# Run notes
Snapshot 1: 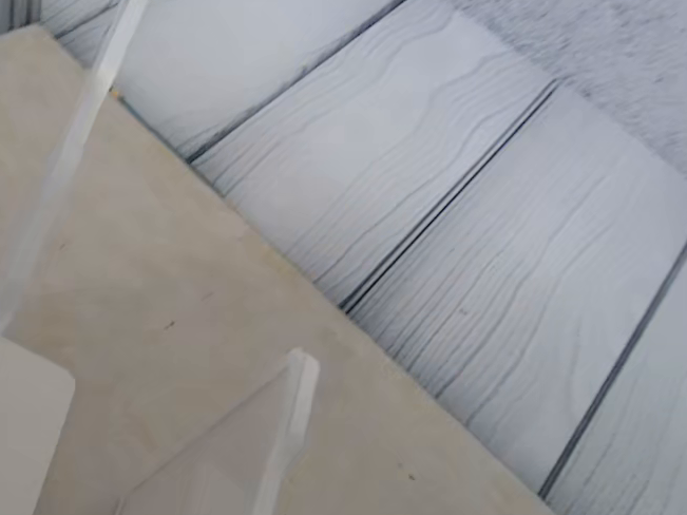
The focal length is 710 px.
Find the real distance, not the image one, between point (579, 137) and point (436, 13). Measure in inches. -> I'd say 5.3 in.
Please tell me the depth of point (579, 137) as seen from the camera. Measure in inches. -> 23.3 in from the camera.
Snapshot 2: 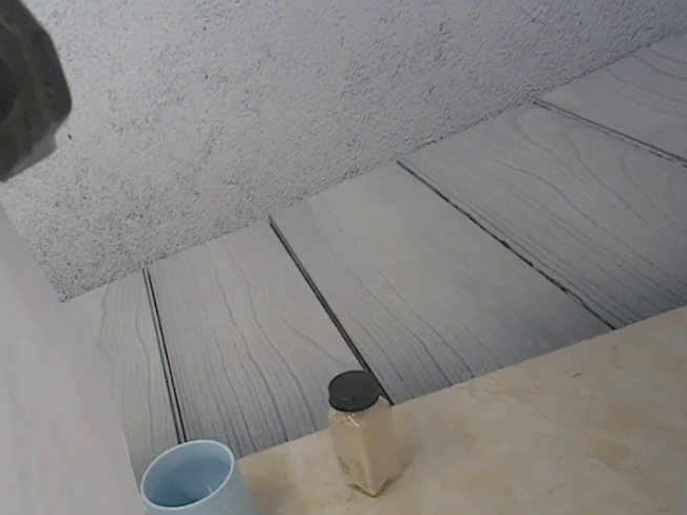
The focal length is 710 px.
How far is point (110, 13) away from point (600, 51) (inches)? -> The distance is about 17.6 in.
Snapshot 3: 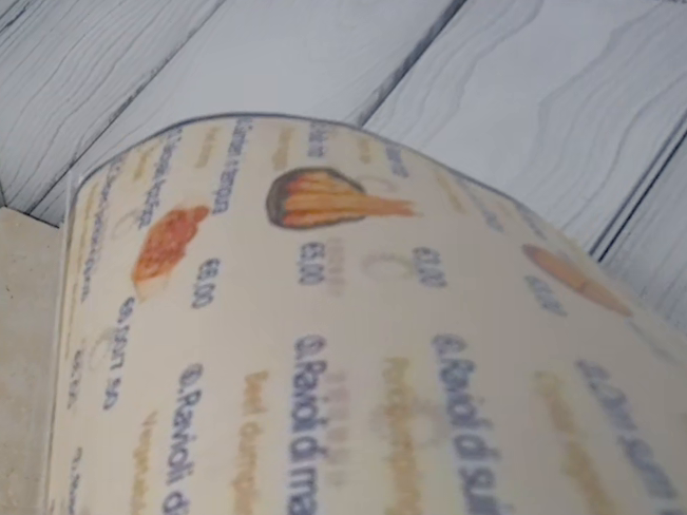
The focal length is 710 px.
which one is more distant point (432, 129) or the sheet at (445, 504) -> Farther: point (432, 129)
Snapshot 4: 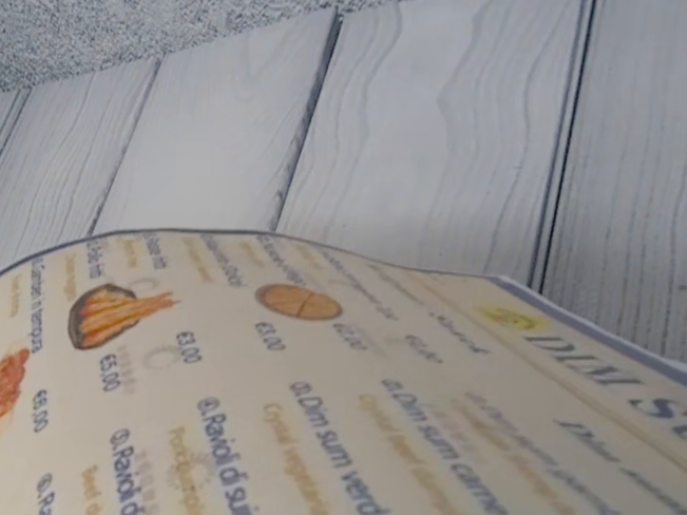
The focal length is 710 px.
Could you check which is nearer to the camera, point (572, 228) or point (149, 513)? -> That would be point (149, 513).
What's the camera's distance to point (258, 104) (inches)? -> That's 19.2 in.
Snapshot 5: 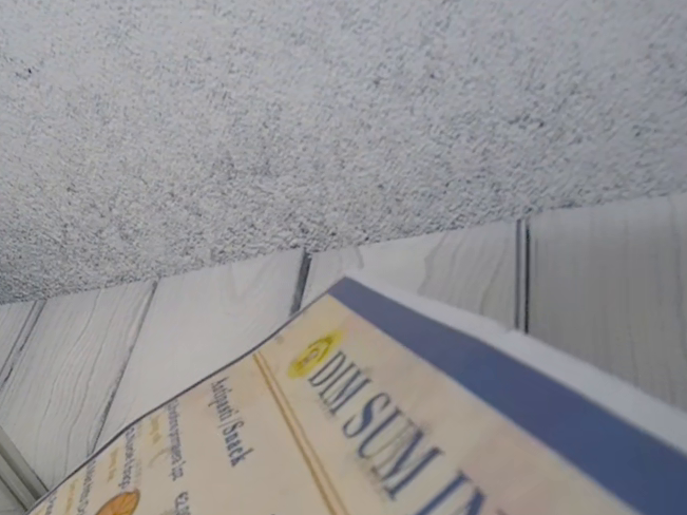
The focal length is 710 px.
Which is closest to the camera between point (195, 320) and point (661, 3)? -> Point (661, 3) is in front.
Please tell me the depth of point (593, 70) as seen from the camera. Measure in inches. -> Around 15.1 in.
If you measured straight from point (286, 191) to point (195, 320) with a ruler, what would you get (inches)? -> It's about 4.1 in.
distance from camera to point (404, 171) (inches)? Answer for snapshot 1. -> It's roughly 25.9 in from the lens.
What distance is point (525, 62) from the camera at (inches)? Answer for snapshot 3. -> Depth: 17.8 in.
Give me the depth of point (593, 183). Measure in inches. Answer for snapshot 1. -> Somewhere near 23.3 in.
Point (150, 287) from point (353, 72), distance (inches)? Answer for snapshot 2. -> ~10.4 in
